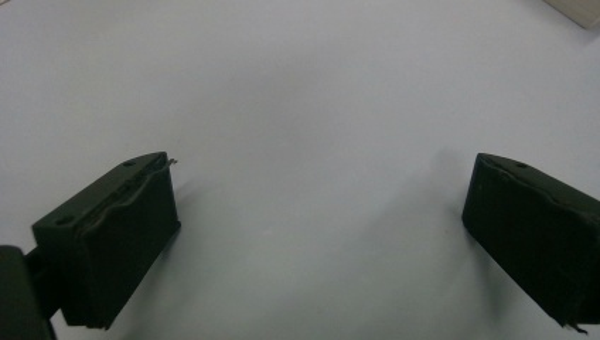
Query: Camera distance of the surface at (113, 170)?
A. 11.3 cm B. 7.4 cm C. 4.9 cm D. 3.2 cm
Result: B. 7.4 cm
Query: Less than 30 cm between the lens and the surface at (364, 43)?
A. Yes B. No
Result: A. Yes
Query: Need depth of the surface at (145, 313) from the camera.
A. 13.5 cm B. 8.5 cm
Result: B. 8.5 cm
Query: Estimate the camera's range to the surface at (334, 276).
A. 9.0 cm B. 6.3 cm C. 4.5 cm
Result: A. 9.0 cm
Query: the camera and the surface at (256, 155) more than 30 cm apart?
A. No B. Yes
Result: A. No
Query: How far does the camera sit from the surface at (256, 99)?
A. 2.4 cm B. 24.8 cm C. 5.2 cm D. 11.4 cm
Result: D. 11.4 cm
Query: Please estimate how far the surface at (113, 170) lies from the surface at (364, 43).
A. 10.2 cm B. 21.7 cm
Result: A. 10.2 cm
